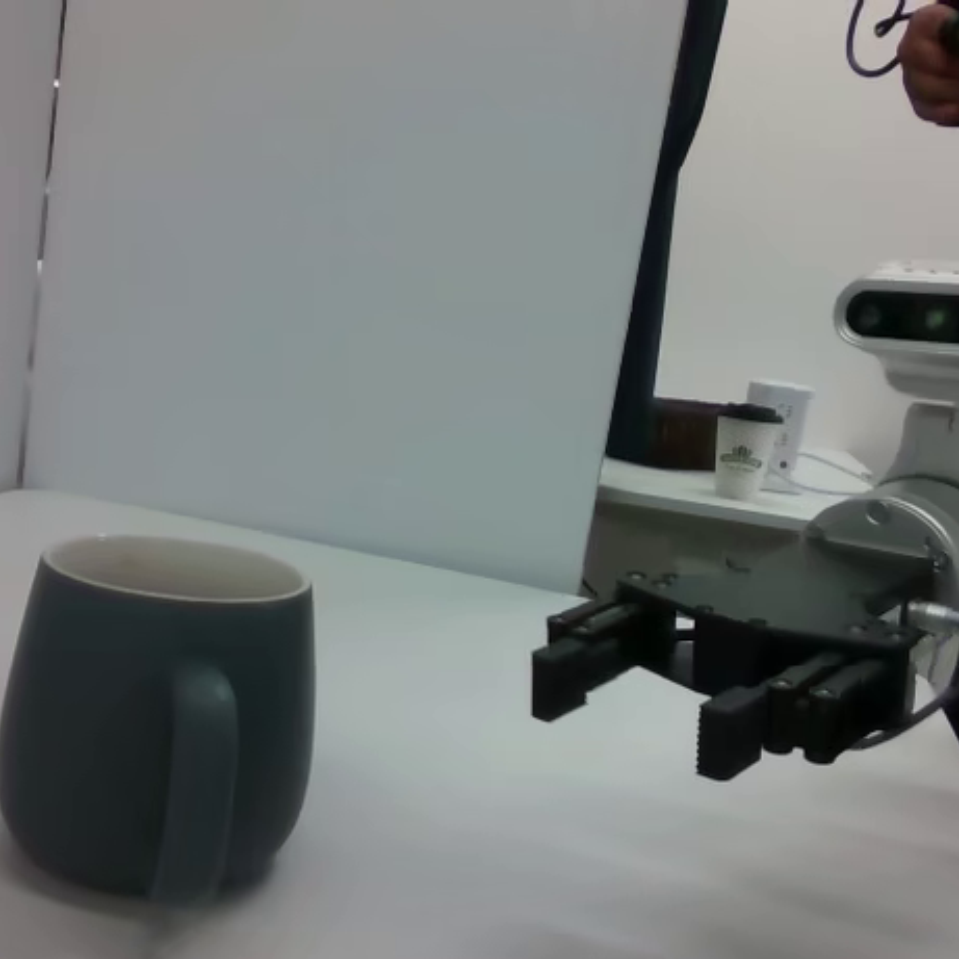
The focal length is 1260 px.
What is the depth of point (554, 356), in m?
0.87
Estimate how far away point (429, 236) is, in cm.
87.7
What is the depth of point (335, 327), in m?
0.90
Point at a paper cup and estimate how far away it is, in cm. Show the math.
Position in the image: (745, 446)
Edges: (716, 442), (768, 459)
Apparent size = √((768 − 716)² + (459 − 442)²) = 55 px
Physical size ≈ 7.9 cm
Distance = focal length × physical size ÷ apparent size = 1260 × 7.9 ÷ 55 = 181.0 cm
